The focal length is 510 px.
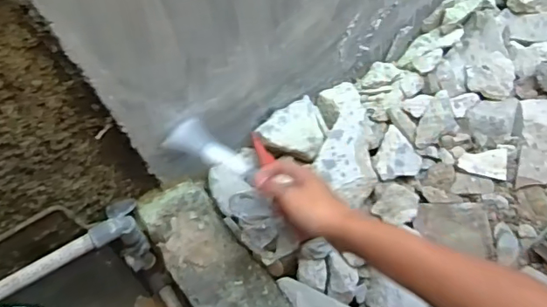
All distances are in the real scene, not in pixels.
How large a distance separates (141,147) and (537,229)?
2.019ft

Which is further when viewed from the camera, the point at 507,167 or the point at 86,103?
the point at 507,167

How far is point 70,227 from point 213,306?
0.23m

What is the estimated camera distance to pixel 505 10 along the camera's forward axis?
1.00 m

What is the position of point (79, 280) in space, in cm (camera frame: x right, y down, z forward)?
(-31.5, 20.7, 92.3)

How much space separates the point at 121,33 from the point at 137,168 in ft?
0.84

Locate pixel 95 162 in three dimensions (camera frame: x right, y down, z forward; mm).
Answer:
(-233, 10, 728)

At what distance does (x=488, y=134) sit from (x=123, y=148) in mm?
596

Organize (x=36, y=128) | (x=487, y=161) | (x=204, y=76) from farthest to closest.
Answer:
(x=487, y=161), (x=204, y=76), (x=36, y=128)

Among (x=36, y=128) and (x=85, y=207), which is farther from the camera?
(x=85, y=207)

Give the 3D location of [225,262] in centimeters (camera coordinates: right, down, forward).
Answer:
(-6.5, 15.8, 78.5)

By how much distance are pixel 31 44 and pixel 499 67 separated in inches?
30.96

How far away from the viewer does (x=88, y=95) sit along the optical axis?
0.63 meters

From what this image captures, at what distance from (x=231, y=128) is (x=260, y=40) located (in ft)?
0.55

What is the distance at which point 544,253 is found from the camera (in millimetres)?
732

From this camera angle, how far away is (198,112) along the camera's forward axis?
2.455 ft

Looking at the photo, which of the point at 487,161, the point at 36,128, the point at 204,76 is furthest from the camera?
the point at 487,161

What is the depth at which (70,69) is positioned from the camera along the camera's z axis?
0.59 metres

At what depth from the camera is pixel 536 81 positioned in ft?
2.99

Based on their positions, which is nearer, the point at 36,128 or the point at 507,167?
the point at 36,128

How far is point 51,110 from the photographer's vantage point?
0.62 metres

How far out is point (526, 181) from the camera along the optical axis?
0.82 meters

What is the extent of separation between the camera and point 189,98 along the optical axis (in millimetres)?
719
